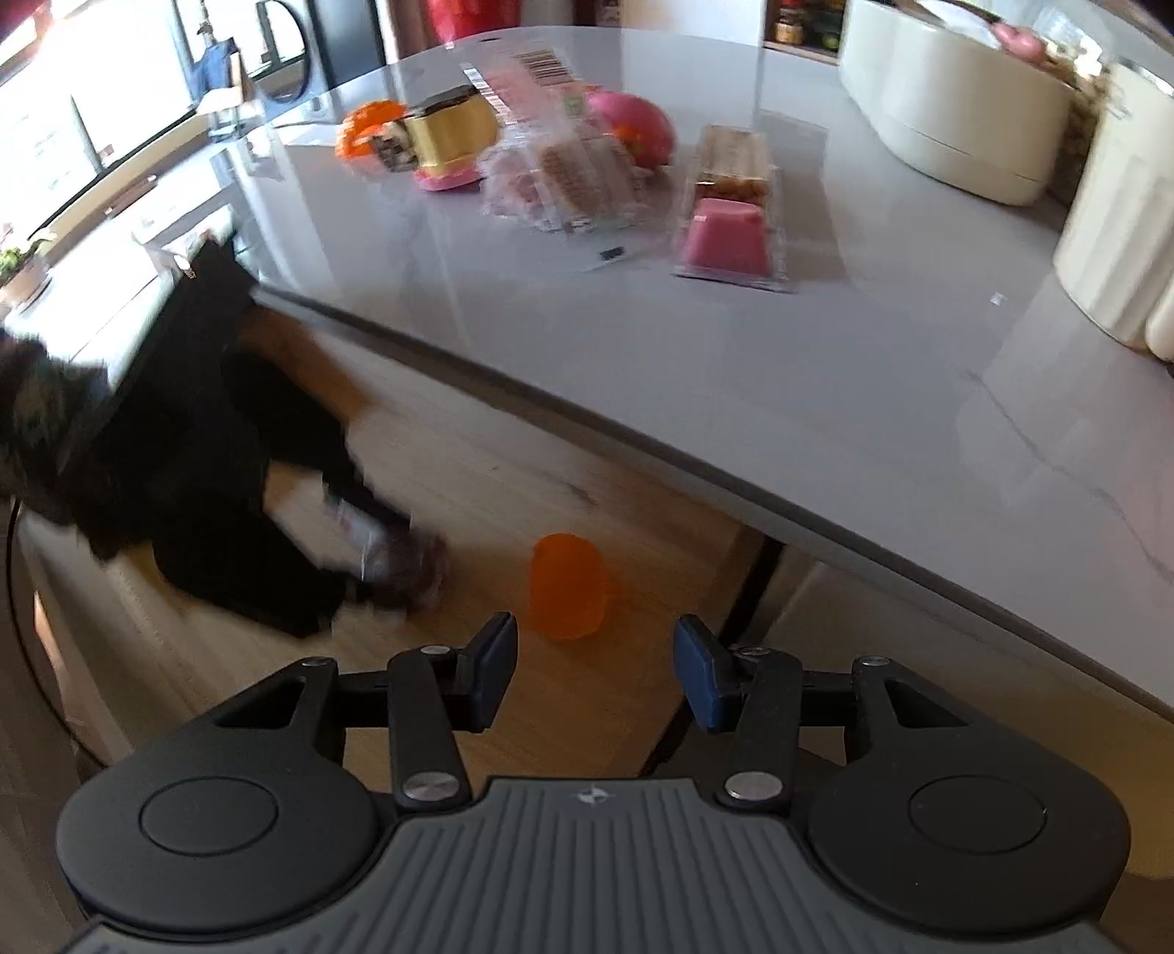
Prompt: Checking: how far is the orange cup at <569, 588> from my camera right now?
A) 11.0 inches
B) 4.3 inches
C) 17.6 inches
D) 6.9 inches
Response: A

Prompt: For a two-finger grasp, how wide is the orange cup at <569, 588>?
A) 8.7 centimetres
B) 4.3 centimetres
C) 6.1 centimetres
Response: B

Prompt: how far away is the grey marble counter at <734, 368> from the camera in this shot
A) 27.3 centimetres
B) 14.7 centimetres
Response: B

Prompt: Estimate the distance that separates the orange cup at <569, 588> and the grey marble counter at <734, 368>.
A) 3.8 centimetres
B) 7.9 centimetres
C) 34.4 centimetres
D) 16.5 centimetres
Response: D

